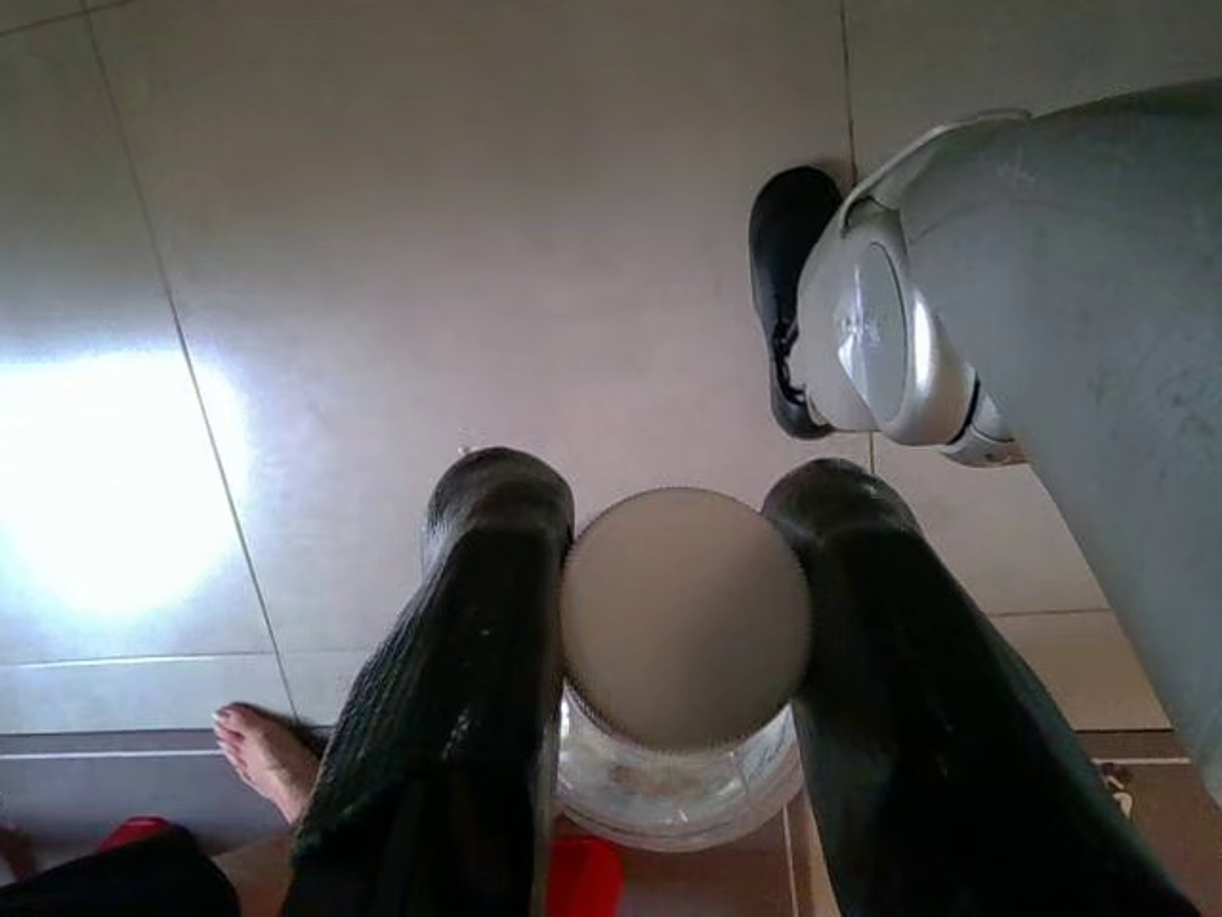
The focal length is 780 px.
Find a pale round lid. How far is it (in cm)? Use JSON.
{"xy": [684, 602], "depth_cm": 7.8}
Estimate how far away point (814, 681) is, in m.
0.08
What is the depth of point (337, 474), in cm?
71.0
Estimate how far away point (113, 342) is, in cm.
71.3
